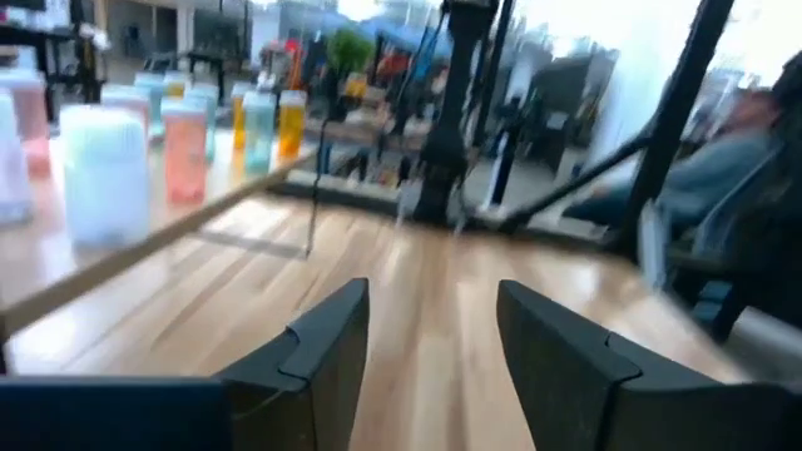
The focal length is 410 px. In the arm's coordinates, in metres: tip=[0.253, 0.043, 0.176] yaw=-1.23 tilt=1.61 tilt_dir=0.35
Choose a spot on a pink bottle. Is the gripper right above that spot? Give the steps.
Pink bottle: at (182, 113)
Going straight down, the gripper lands: below the image
Error right in the image ~ -0.151 m
Error up in the image ~ 0.157 m
Image right, in the arm's axes = (cos(yaw), sin(yaw)) = (cos(-1.23), sin(-1.23)) = (0.334, -0.942)
Image up, in the arm's axes = (-sin(yaw), cos(yaw)) = (0.942, 0.334)
Move = error right * image right + error up * image up = -0.151 * (0.334, -0.942) + 0.157 * (0.942, 0.334) = (0.097, 0.195) m
Goal = tip + move = (0.253, 0.043) + (0.097, 0.195) = (0.350, 0.238) m
Length of the move = sqrt(0.097**2 + 0.195**2) = 0.218 m
Lined up (within 0.02 m)? 0.218 >= 0.02, so no
